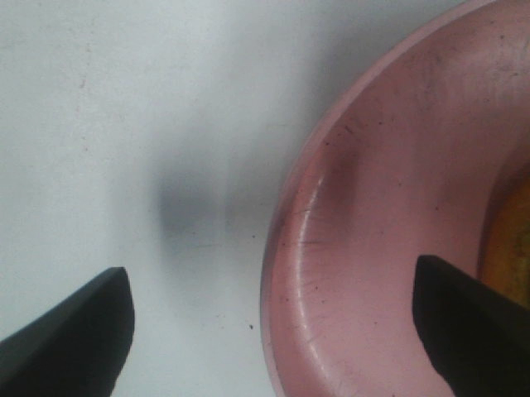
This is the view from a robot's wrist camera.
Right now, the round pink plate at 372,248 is 2.3 inches from the gripper tips.
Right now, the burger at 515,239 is 3.9 inches from the gripper tips.
